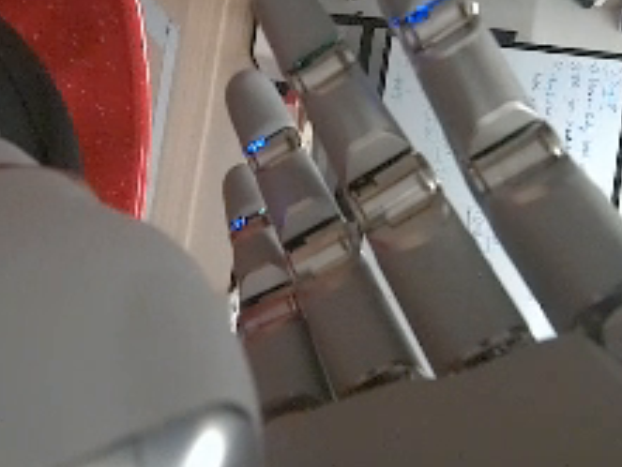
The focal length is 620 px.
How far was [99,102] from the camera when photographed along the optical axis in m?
0.20

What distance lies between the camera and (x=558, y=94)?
7.069ft

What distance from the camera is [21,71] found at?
0.15 meters

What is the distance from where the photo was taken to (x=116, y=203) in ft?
0.70

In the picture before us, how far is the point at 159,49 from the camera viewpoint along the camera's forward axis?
35.6 centimetres

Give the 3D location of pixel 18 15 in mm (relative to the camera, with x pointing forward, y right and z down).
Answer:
(182, -90, -62)

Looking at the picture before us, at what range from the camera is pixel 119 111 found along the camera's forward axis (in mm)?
205

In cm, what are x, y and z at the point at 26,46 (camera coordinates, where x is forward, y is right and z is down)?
(15.8, -7.6, -4.6)

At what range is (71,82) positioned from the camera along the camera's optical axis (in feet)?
0.65

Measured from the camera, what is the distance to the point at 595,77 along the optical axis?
2.16 metres

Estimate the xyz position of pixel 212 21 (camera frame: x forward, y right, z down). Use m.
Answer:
(0.454, -0.074, -0.145)

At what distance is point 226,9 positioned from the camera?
0.49m
